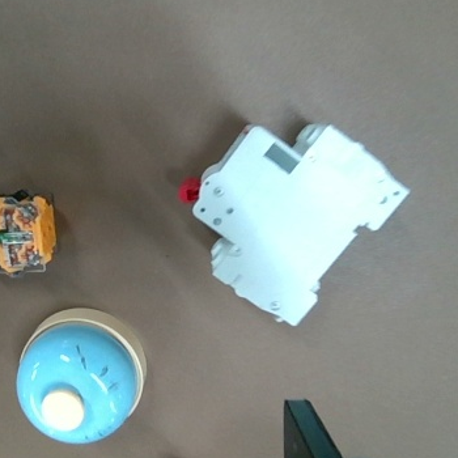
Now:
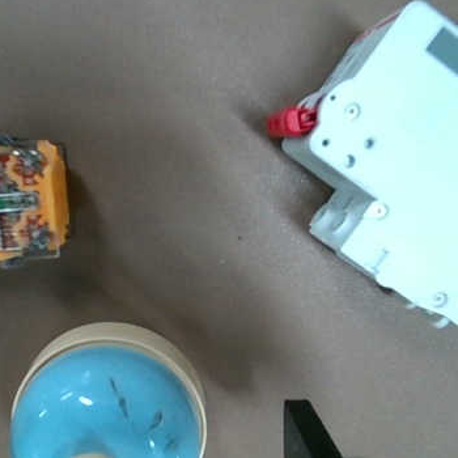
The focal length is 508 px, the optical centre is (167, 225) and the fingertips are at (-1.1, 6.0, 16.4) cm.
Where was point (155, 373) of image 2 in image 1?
[105, 342]
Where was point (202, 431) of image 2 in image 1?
[138, 379]
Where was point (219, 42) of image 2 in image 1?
[153, 128]
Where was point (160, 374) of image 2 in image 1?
[108, 343]
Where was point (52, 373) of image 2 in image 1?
[43, 340]
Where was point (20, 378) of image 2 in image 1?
[25, 342]
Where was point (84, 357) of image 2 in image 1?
[62, 331]
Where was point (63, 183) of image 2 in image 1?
[51, 220]
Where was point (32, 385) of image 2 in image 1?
[31, 347]
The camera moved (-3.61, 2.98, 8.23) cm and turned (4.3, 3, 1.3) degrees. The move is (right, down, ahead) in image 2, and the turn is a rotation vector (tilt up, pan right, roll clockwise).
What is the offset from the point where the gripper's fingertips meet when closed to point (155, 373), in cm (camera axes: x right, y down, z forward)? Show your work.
Match in image 1: (105, 342)
Lens distortion: small
Without the rotation = (105, 342) rotated by (-4.3, -3, -1.3) degrees = (79, 386)
Disparity in x = 79 − 155 = -76 px
Pixels from centre = 79 − 167 = -88 px
Depth = (focal length × move right − pixels from centre × move ahead) ÷ disparity = (508 × (-3.61) − (-88) × 8.23) ÷ (-76) = (-1833.88 − (-724.24)) ÷ (-76) = -1109.64 ÷ (-76) = 14.6 cm
Right of the camera = (x − centre x) × depth ÷ focal length = (155 − 167) × 14.6 ÷ 508 = -0.3 cm
Down from the camera = (y − centre y) × depth ÷ focal length = (373 − 225) × 14.6 ÷ 508 = 4.3 cm
From the fingertips = (right, down, depth) − fingertips = (-0.3, 4.3, 14.6) − (-1.1, 6.0, 16.4) = (0.8, -1.7, -1.8) cm
Would the fingertips close on that exact spot? no
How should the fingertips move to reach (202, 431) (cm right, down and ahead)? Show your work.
Match in image 1: (138, 379)
Lens distortion: small
Without the rotation = (138, 379) rotated by (-4.3, -3, -1.3) degrees = (114, 423)
Disparity in x = 114 − 202 = -88 px
Pixels from centre = 114 − 167 = -53 px
Depth = (focal length × move right − pixels from centre × move ahead) ÷ disparity = (508 × (-3.61) − (-53) × 8.23) ÷ (-88) = (-1833.88 − (-436.19)) ÷ (-88) = -1397.69 ÷ (-88) = 15.9 cm
Right of the camera = (x − centre x) × depth ÷ focal length = (202 − 167) × 15.9 ÷ 508 = 1.1 cm
Down from the camera = (y − centre y) × depth ÷ focal length = (431 − 225) × 15.9 ÷ 508 = 6.4 cm
From the fingertips = (right, down, depth) − fingertips = (1.1, 6.4, 15.9) − (-1.1, 6.0, 16.4) = (2.2, 0.4, -0.5) cm
Would the fingertips close on that exact spot? maybe
